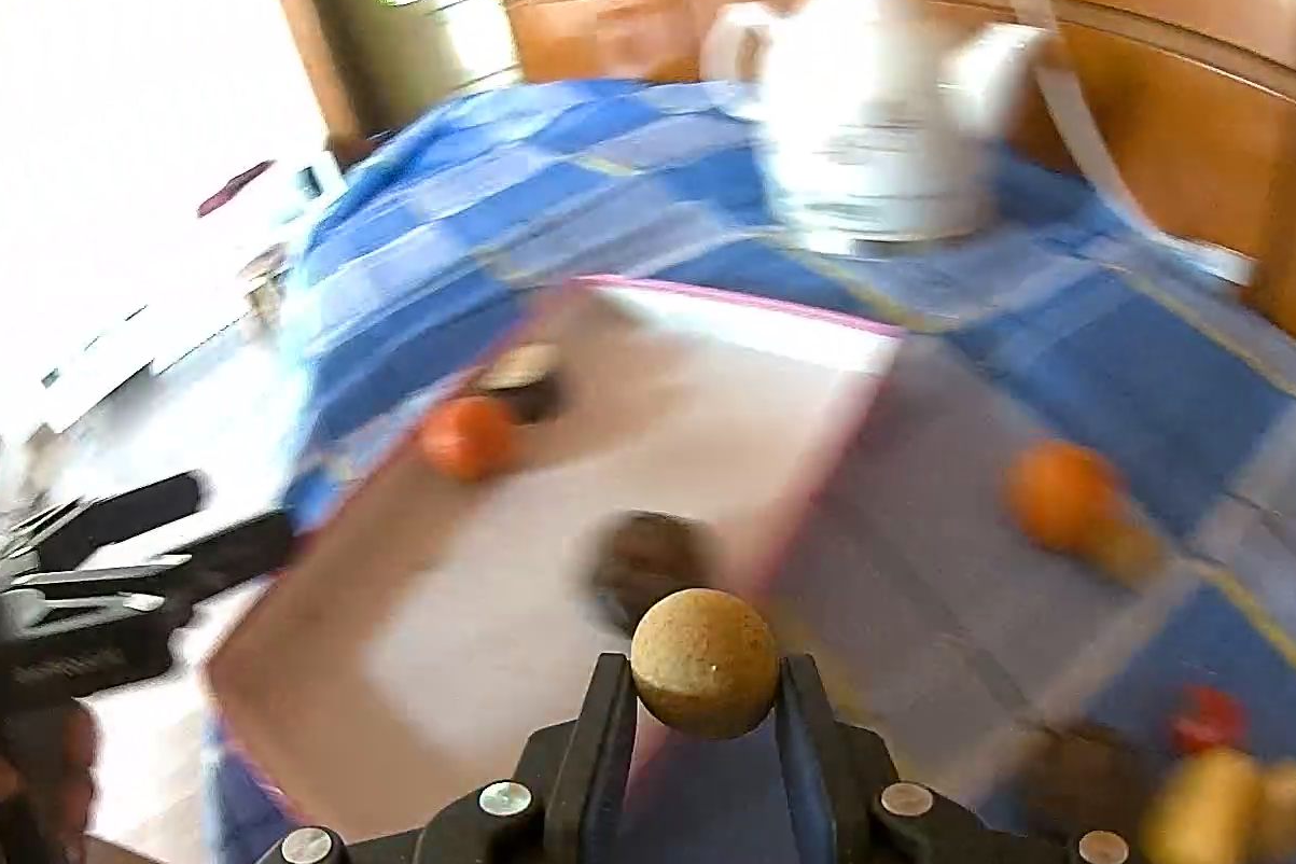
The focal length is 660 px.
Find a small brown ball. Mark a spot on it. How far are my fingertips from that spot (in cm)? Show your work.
Where the fingertips would meet: at (708, 679), depth ≈ 12.9 cm
Small brown ball: at (702, 655), depth ≈ 10.8 cm
Forward = object depth - fingertip depth = 10.8 - 12.9 = -2.1 cm
Right of the fingertips ≈ -0.1 cm
Down from the fingertips ≈ -1.0 cm
Distance = √(forward² + right² + down²) = √((-2.1)² + (-0.1)² + (-1.0)²) = 2.3 cm
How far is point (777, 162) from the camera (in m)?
0.39
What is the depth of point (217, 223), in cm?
166.3
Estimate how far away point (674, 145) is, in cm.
59.8
